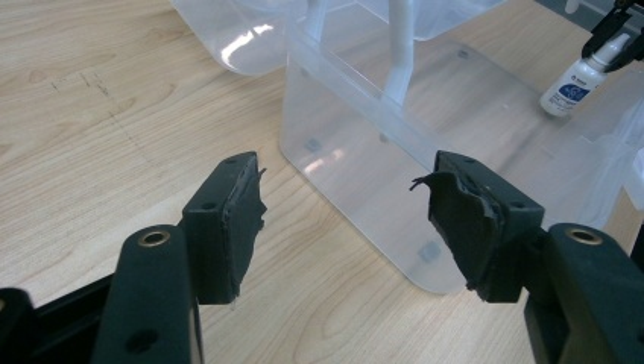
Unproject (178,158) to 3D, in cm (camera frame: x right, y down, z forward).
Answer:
(-10.1, -1.6, 23.4)

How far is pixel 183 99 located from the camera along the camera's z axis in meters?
0.267

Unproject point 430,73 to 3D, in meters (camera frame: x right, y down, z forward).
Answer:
(0.120, -0.118, 0.358)

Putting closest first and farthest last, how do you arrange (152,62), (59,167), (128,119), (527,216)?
(527,216) < (59,167) < (128,119) < (152,62)

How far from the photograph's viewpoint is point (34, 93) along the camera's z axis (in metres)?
0.241

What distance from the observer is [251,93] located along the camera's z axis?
0.938 feet

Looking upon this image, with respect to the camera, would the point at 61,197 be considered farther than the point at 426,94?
No

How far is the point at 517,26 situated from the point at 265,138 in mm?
443

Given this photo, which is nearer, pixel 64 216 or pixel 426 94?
pixel 64 216

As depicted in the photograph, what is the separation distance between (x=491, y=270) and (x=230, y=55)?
0.960 feet

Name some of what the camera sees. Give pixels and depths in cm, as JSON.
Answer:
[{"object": "box", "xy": [380, 152], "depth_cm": 18.1}, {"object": "bottle", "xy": [573, 84], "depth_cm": 31.6}]

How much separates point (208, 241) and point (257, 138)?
0.190 meters

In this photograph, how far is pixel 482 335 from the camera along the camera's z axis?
20.4 cm

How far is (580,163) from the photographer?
0.321 metres

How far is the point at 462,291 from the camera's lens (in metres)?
0.219

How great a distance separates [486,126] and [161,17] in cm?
33.9

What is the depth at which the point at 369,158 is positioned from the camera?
0.620 feet

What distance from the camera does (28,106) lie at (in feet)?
0.767
